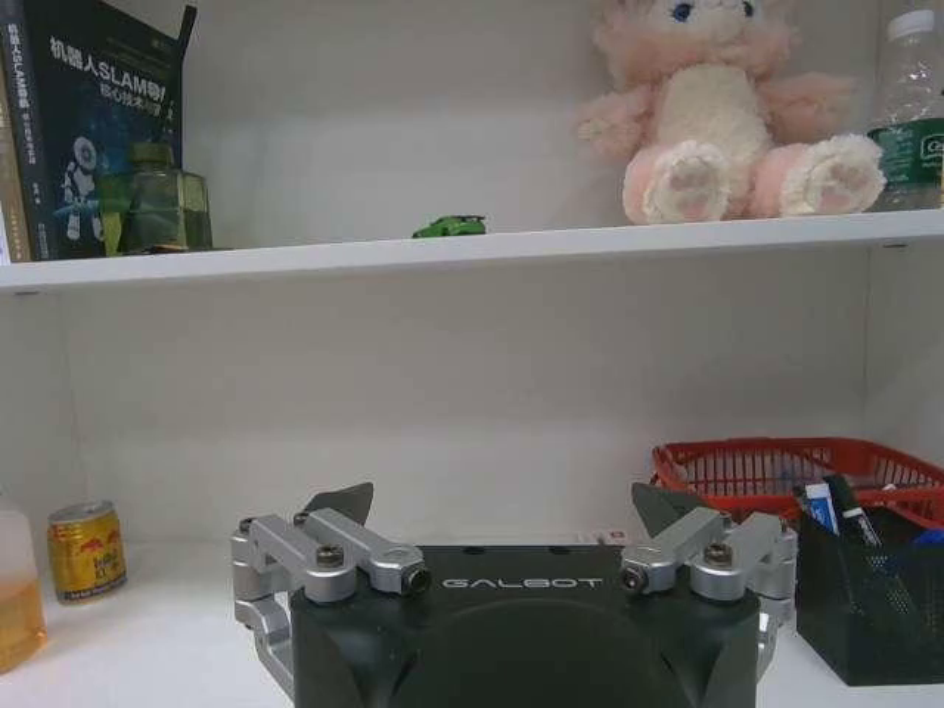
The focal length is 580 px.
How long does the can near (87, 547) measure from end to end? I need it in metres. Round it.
0.10
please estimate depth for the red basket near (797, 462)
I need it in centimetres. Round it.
66
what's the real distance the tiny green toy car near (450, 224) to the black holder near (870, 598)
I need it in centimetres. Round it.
43
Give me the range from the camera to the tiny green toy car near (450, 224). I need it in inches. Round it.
19
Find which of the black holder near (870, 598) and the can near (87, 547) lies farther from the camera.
can
